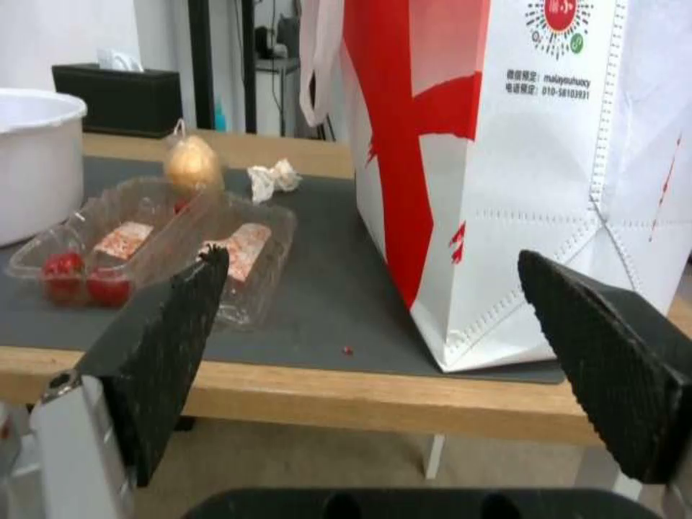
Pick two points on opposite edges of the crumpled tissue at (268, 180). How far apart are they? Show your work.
Real size: about 8.1 cm
Edge pixels: (250, 185), (300, 174)
Apparent size = sqrt((300 - 250)^2 + (185 - 174)^2) = 51 px
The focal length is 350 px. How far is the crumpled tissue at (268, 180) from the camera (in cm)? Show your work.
Distance = focal length * real size / apparent size = 350 * 8.1 / 51 = 55.6 cm
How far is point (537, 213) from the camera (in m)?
0.241
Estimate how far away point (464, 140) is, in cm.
22.2
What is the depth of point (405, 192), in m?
0.282
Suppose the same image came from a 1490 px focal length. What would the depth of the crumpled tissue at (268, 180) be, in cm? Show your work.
Distance = focal length * real size / apparent size = 1490 * 8.1 / 51 = 236.6 cm
